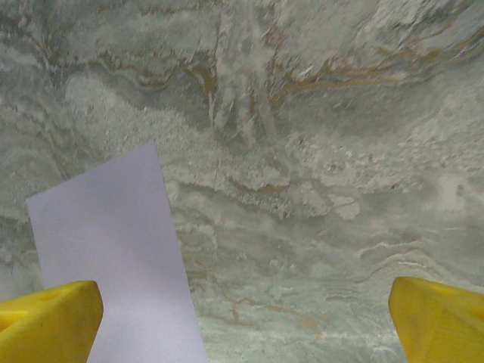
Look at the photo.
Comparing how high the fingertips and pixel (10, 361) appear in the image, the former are higher.
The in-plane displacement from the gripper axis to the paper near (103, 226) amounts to 4.8 inches to the left and 2.8 inches down.
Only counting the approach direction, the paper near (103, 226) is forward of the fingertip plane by 5.7 inches.
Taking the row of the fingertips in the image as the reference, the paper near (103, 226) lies above it.
